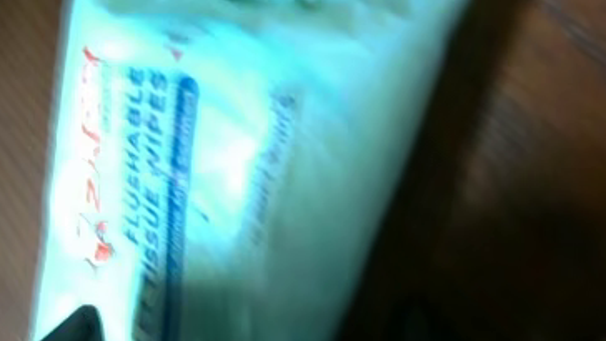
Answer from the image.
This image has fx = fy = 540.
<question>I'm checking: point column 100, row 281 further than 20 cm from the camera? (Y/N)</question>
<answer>N</answer>
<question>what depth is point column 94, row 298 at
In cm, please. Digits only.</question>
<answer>9.3</answer>
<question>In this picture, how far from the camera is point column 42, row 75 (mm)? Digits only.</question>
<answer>133</answer>
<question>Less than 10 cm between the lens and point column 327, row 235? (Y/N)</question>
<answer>Y</answer>
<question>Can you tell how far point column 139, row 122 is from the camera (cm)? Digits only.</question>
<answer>8.4</answer>
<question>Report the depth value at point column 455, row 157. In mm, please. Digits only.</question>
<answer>94</answer>
